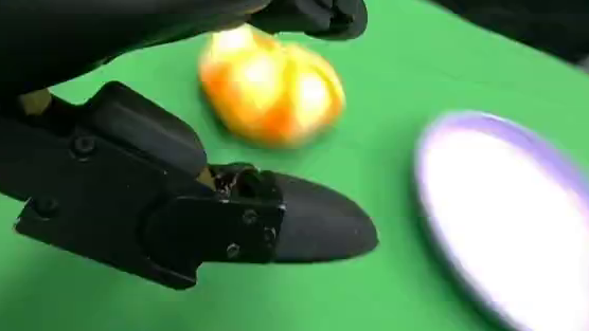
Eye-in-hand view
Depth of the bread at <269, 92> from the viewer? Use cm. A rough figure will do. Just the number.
27
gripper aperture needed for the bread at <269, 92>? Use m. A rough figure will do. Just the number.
0.11
